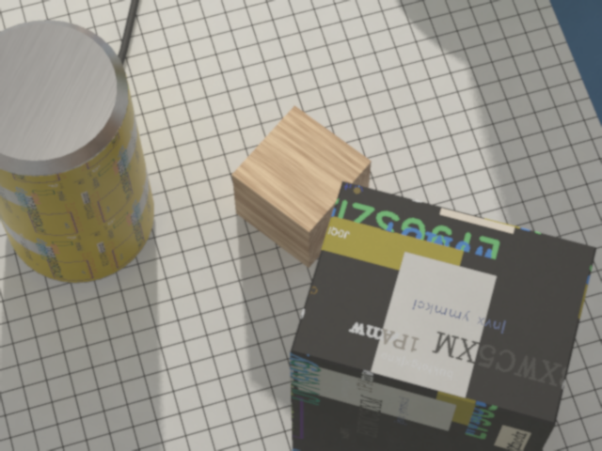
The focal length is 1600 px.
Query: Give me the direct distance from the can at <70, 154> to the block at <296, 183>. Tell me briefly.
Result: About 4.6 inches apart.
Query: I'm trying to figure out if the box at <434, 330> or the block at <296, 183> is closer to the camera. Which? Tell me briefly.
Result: The box.
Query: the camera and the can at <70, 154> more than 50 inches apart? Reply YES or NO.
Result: NO.
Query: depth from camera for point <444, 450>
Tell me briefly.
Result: Approximately 22.8 inches.
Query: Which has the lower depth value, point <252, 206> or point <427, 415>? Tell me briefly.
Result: Looks like point <427, 415>.
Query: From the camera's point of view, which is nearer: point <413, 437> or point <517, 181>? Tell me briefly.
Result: Pretty sure it's point <413, 437>.
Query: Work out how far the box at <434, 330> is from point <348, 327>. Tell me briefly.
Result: I get 1.1 inches.
